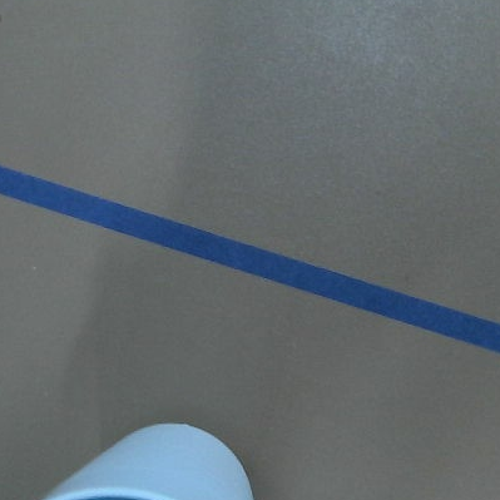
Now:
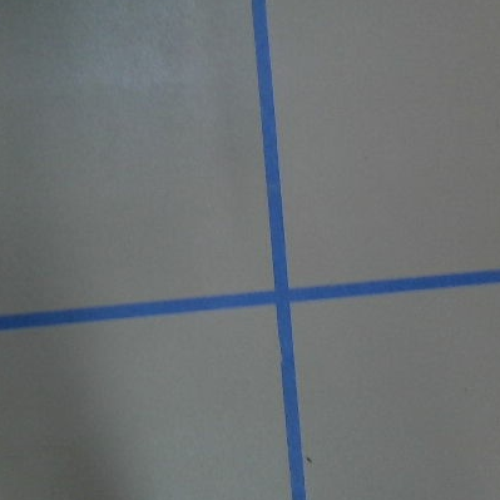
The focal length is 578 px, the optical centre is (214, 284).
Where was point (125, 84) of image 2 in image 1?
out of view
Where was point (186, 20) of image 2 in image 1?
out of view
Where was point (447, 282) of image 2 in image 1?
out of view
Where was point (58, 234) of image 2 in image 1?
out of view
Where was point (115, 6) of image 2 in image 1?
out of view
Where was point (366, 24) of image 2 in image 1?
out of view
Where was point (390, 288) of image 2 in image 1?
out of view
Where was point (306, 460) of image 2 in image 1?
out of view
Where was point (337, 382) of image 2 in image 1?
out of view
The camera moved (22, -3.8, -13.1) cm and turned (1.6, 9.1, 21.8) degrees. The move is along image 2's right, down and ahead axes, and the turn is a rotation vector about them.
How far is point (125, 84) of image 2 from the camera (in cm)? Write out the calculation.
Match in image 1: out of view, so can't triangulate
Depth ≈ 39.6 cm
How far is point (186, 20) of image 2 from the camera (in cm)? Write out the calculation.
Match in image 1: out of view, so can't triangulate
Depth ≈ 40.0 cm
